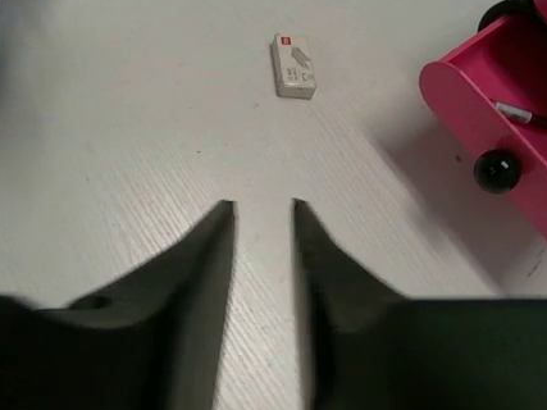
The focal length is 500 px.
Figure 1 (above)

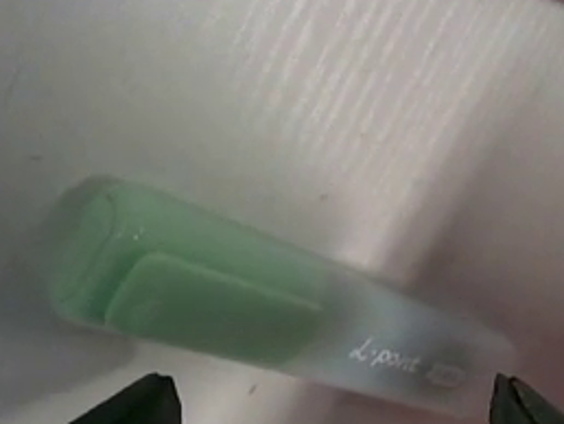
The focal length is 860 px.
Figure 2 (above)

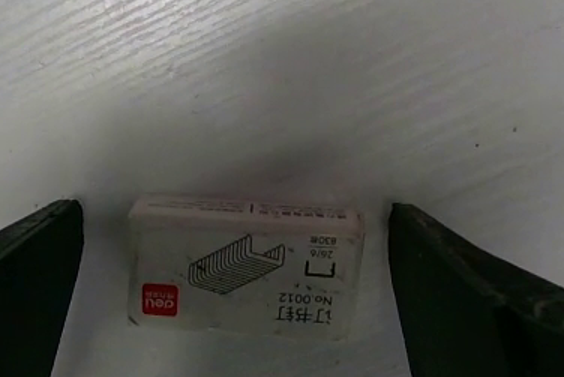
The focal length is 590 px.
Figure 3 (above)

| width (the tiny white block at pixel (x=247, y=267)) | 3.1 centimeters |
